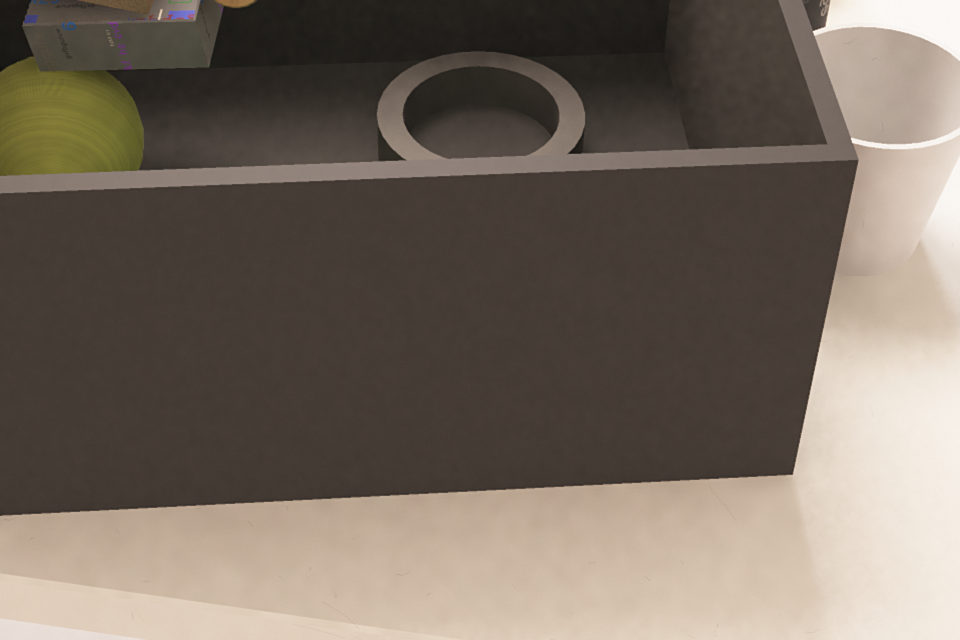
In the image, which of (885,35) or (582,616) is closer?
(582,616)

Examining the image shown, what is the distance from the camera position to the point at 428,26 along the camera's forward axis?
0.967 m

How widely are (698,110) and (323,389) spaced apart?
275 millimetres

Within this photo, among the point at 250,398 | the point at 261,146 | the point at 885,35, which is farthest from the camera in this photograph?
the point at 261,146

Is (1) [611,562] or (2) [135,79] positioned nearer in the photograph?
(1) [611,562]

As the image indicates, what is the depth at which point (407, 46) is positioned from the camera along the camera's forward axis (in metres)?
0.975

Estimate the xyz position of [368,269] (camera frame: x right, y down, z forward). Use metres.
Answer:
(-0.040, -0.018, 0.686)

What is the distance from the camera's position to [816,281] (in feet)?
2.329

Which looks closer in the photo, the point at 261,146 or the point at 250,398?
the point at 250,398

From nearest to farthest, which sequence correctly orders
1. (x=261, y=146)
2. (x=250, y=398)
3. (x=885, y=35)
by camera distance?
(x=250, y=398) → (x=885, y=35) → (x=261, y=146)

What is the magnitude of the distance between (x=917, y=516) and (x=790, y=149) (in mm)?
187

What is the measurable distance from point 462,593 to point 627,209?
0.171 meters

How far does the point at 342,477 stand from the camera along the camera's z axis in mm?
765

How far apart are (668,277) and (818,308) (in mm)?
63

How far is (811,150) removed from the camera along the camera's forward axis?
2.206 ft

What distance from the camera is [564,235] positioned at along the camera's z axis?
683mm

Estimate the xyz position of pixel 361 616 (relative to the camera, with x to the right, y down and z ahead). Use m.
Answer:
(-0.046, 0.115, 0.732)

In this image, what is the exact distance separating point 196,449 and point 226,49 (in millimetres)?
292

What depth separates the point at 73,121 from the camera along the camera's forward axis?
32.78 inches

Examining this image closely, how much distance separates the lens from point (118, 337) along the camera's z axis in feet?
2.295

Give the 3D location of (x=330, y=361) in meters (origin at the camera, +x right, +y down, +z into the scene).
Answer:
(-0.057, 0.016, 0.718)

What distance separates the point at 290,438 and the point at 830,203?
22.9 centimetres

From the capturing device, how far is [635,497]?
77.8 centimetres
